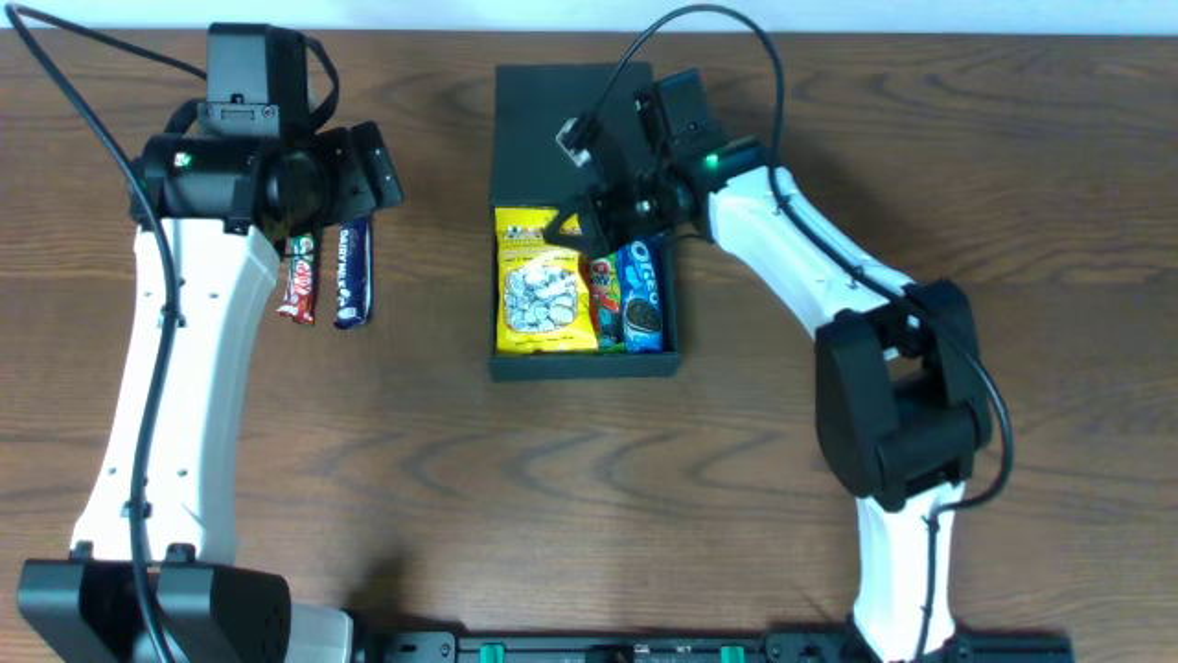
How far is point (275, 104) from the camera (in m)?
0.528
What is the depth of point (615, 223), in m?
0.791
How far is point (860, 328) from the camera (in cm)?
50.6
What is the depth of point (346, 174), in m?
0.644
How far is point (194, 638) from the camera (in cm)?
40.2
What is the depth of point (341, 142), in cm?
64.0
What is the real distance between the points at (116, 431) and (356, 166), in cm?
29.4
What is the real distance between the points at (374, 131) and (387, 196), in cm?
5.2
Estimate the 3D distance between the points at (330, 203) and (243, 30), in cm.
15.3
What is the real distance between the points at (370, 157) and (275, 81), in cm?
13.9
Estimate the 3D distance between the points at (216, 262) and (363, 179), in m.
0.218
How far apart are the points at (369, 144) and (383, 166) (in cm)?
2.2
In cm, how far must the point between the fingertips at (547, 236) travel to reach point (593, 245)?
9.6
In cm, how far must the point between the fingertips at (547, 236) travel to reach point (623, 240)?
10.4
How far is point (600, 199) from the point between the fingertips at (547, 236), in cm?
10.6
